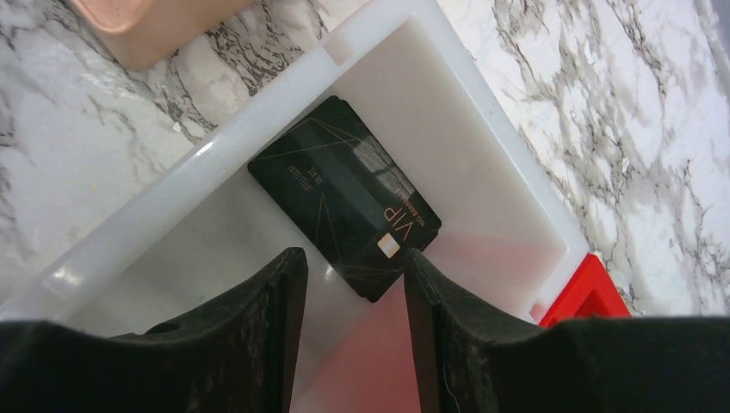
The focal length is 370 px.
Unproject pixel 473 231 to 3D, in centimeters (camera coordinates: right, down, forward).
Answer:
(5.0, 1.0, 17.5)

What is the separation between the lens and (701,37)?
30.2 centimetres

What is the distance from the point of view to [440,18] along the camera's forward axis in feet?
0.361

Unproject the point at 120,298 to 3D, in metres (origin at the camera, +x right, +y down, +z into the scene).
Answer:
(-0.099, 0.036, 0.148)

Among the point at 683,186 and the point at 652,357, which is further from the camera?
the point at 683,186

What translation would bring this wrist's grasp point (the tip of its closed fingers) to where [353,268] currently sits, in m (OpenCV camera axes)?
(-0.002, 0.011, 0.035)

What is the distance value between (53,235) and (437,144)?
15.0 cm

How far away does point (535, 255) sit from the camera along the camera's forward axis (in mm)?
143

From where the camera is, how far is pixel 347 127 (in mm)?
177

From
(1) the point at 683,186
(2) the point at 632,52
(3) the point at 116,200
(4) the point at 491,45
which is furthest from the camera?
(1) the point at 683,186

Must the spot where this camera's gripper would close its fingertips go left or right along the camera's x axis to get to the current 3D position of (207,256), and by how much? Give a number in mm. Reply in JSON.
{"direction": "left", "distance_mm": 63}

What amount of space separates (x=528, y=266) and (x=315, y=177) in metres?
0.098

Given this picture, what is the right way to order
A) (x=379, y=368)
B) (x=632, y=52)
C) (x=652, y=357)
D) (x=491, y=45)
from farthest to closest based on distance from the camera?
(x=632, y=52), (x=491, y=45), (x=379, y=368), (x=652, y=357)

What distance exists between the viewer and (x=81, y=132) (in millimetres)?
140

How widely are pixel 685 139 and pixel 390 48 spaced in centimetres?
31.0

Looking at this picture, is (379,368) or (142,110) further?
(379,368)

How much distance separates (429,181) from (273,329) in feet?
0.359

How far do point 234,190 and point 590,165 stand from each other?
234mm

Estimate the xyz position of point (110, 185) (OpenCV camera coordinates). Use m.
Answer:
(-0.100, -0.009, 0.145)

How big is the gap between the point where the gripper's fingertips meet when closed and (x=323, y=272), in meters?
0.037

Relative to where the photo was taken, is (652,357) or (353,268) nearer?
(652,357)

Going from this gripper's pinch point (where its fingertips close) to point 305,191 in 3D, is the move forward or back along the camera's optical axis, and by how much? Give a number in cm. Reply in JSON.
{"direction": "forward", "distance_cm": 2.2}

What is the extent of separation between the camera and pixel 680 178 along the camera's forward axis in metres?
0.303

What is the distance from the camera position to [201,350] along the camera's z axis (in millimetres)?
57

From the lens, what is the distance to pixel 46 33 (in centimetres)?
13.4

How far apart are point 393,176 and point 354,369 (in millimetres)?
95

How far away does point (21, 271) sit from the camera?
0.135 meters
